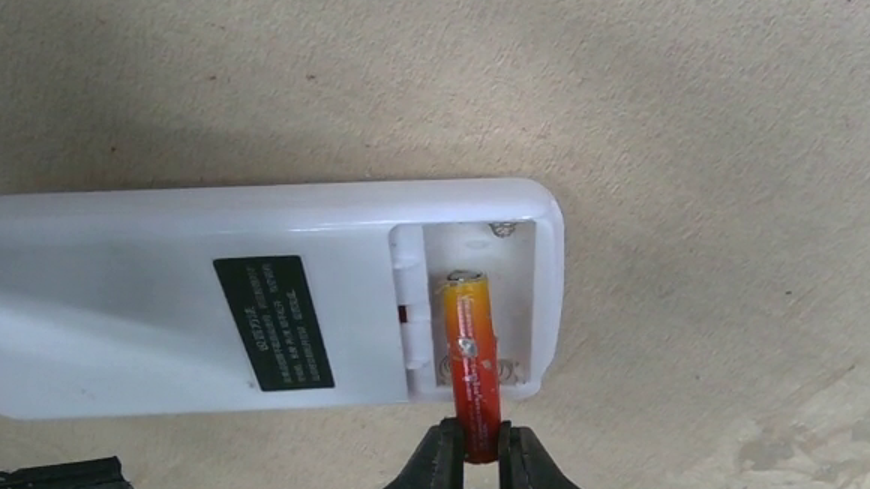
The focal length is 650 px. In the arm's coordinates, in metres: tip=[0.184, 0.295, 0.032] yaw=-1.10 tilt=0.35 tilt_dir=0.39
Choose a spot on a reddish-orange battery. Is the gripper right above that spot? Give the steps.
Reddish-orange battery: pixel (468, 318)
Spot straight below the gripper: (482, 377)
Error right in the image ~ -0.002 m
Error up in the image ~ 0.026 m
Image right, in the arm's axes = (cos(yaw), sin(yaw)) = (cos(-1.10), sin(-1.10)) = (0.454, -0.891)
Image up, in the arm's axes = (-sin(yaw), cos(yaw)) = (0.891, 0.454)
Move = error right * image right + error up * image up = -0.002 * (0.454, -0.891) + 0.026 * (0.891, 0.454) = (0.022, 0.014) m
Goal = tip + move = (0.184, 0.295) + (0.022, 0.014) = (0.206, 0.309) m
Length of the move = sqrt(0.022**2 + 0.014**2) = 0.026 m
Lined up (within 0.02 m)? 0.026 >= 0.02, so no
